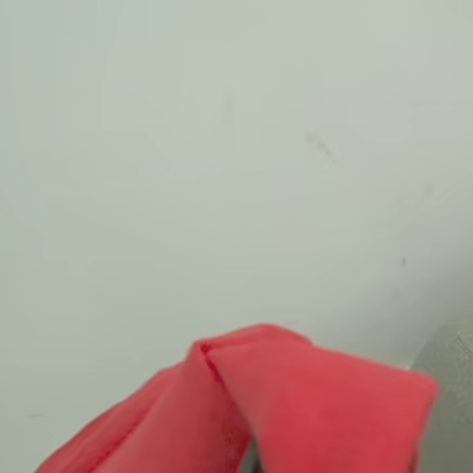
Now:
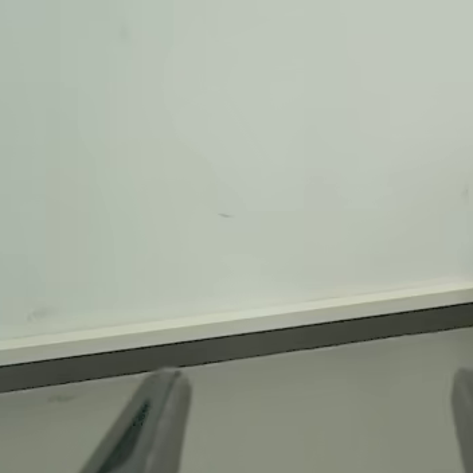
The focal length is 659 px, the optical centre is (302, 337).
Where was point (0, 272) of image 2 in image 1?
out of view
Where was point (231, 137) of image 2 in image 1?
[25, 351]
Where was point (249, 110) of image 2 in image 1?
[36, 326]
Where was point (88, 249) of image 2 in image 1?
out of view
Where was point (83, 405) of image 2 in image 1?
out of view
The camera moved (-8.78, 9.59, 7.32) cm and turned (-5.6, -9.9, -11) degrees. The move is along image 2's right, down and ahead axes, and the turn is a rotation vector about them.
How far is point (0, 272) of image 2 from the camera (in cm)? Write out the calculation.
Match in image 1: out of view, so can't triangulate
Estimated depth ≈ 65.3 cm
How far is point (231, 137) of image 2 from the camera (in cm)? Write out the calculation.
Match in image 1: (25, 351)
Lens distortion: small
Corrected for the turn = (25, 351) rotated by (5.6, 9.9, 11) degrees = (158, 248)
Disparity in y = 248 - 137 = 111 px
Pixels from centre = 248 - 337 = -89 px
Depth = (focal length · move down - pixels from centre · move ahead) / disparity = (659 · 9.59 - (-89) · 7.32) / 111 = (6319.81 - (-651.48)) / 111 = 6971.29 / 111 = 62.8 cm
